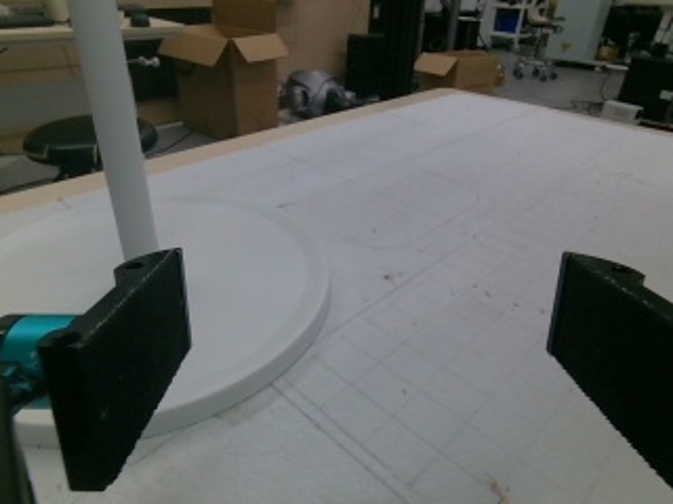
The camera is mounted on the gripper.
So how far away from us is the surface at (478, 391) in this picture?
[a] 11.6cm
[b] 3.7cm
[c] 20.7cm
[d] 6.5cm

c

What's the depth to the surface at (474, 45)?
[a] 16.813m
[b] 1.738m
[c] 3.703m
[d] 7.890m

c

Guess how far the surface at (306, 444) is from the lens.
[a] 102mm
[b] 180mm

b

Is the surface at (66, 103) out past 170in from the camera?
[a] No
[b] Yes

a

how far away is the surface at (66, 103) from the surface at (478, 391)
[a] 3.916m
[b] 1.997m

b

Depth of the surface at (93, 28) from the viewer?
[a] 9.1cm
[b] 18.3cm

b

